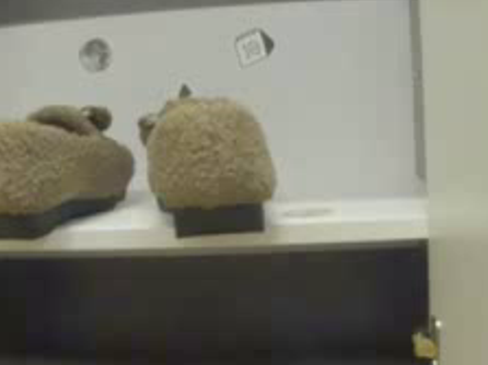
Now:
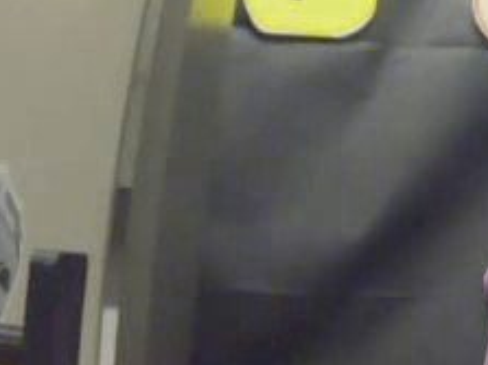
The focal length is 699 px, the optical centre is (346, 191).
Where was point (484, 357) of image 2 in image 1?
out of view
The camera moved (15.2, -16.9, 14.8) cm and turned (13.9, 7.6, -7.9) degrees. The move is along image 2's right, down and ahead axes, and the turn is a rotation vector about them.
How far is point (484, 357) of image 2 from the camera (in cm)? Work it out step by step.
Same point in image 1: out of view, so can't triangulate
Estimated depth ≈ 87.9 cm
